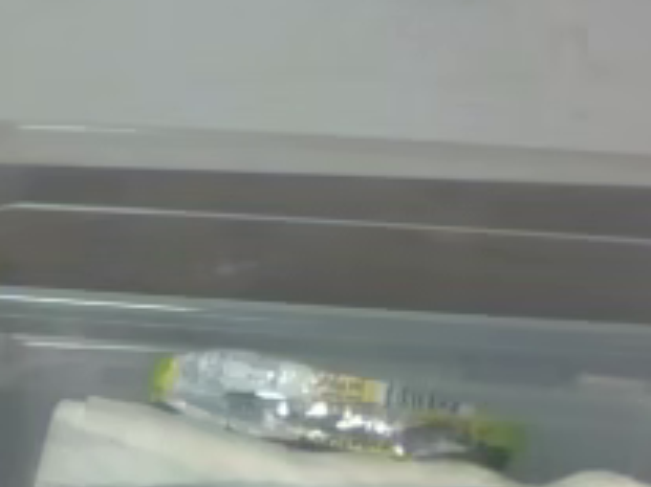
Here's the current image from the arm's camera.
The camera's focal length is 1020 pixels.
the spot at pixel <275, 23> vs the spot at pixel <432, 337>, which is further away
Of the spot at pixel <275, 23> and the spot at pixel <432, 337>, the more distant from the viewpoint is the spot at pixel <275, 23>.
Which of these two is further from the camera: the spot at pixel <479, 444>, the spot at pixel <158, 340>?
Ranking the spot at pixel <479, 444> and the spot at pixel <158, 340> by depth, the farther comes out as the spot at pixel <479, 444>.
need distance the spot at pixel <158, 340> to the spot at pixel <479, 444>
The estimated distance from the spot at pixel <479, 444> to the spot at pixel <158, 340> is 12.4 centimetres.
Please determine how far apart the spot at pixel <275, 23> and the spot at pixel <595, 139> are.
distance from the spot at pixel <275, 23> to the spot at pixel <595, 139> is roughly 21.0 centimetres
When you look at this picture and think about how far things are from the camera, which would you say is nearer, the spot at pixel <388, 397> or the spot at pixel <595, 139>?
Between the spot at pixel <388, 397> and the spot at pixel <595, 139>, the one closer to the camera is the spot at pixel <388, 397>.
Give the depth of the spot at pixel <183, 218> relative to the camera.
From the viewpoint of this photo, the spot at pixel <183, 218> is 39.3 centimetres away.
